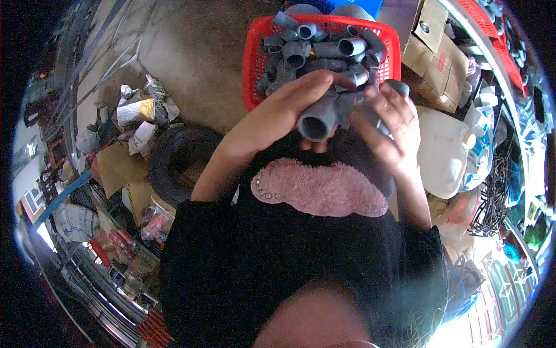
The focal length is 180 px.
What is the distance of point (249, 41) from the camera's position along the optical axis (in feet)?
0.863

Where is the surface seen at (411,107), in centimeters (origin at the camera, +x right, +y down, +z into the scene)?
(13.1, -6.9, 14.4)

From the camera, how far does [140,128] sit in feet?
2.425

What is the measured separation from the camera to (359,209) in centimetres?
19.0

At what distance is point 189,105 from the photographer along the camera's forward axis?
98.3 cm

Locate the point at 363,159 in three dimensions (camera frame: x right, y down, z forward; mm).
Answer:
(120, -23, 262)

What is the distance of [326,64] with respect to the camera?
264 mm

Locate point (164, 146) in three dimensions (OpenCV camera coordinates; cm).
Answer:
(-73.3, -16.7, 87.9)

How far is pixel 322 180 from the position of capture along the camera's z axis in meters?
0.200

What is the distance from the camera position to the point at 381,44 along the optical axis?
21.9cm

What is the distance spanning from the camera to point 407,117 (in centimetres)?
13.9

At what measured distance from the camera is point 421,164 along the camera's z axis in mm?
544
